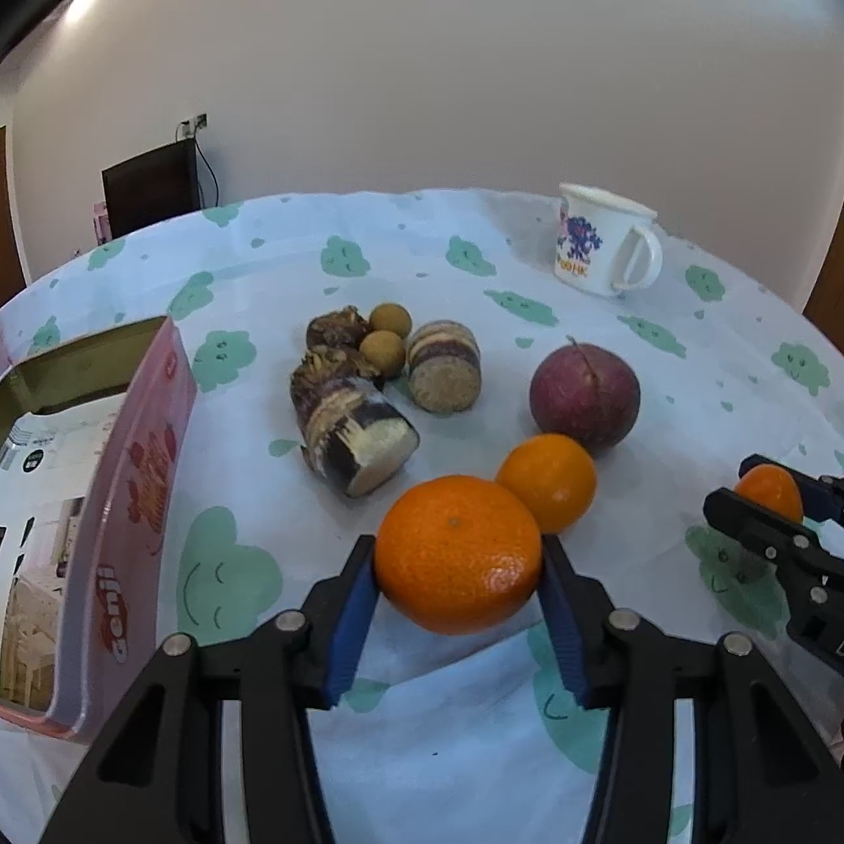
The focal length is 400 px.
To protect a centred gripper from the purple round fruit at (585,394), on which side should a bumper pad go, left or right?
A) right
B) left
A)
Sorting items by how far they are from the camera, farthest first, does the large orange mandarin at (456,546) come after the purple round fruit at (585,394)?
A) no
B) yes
B)
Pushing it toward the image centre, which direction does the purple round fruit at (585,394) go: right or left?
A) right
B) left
B)
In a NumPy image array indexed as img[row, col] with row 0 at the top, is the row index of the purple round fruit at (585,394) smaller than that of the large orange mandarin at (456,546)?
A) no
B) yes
B)
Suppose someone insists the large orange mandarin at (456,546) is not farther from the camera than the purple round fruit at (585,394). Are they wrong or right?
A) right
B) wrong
A)
